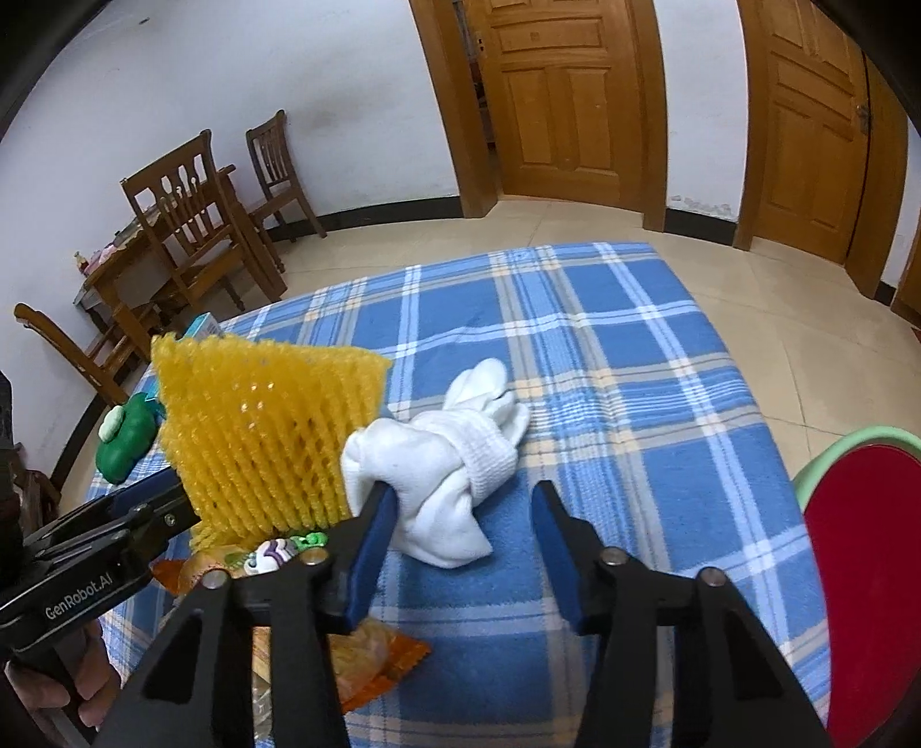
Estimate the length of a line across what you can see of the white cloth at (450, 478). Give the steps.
Physical size ~ 5.7 cm
Edges: (416, 416), (491, 552)
Size in the image = sqrt((491 - 416)**2 + (552 - 416)**2) = 155 px
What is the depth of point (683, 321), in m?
0.181
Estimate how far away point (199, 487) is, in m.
0.093
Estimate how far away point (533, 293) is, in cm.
22.3
